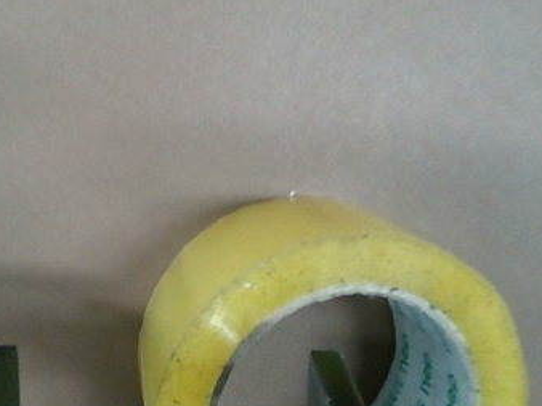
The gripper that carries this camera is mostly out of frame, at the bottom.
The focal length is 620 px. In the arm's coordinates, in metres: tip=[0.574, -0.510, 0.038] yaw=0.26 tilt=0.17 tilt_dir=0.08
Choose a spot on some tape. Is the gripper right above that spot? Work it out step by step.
Tape: at (310, 297)
Where the gripper would land: (163, 394)
Offset right in the image ~ 0.035 m
Offset up in the image ~ 0.029 m
Image right, in the arm's axes = (cos(yaw), sin(yaw)) = (cos(0.26), sin(0.26)) = (0.966, 0.257)
Image up, in the arm's axes = (-sin(yaw), cos(yaw)) = (-0.257, 0.966)
Move = offset right * image right + offset up * image up = 0.035 * (0.966, 0.257) + 0.029 * (-0.257, 0.966) = (0.026, 0.037) m
Goal = tip + move = (0.574, -0.510) + (0.026, 0.037) = (0.600, -0.473) m
Length of the move = sqrt(0.026**2 + 0.037**2) = 0.045 m
Lined up (within 0.02 m)? 0.045 >= 0.02, so no
